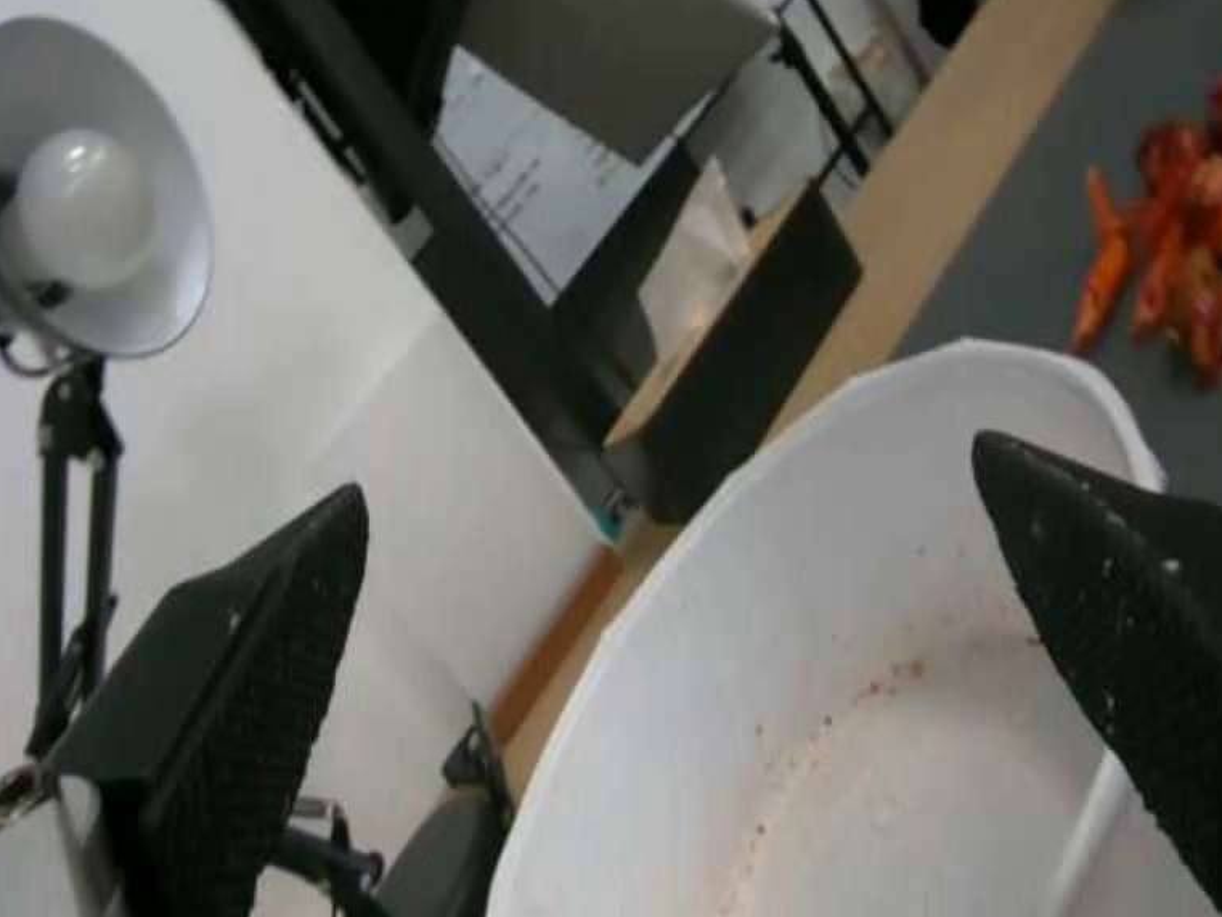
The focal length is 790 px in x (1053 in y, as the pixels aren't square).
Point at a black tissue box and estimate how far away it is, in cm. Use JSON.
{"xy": [737, 350], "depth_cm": 60.9}
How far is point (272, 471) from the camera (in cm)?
67.9
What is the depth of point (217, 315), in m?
0.66
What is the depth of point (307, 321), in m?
0.68
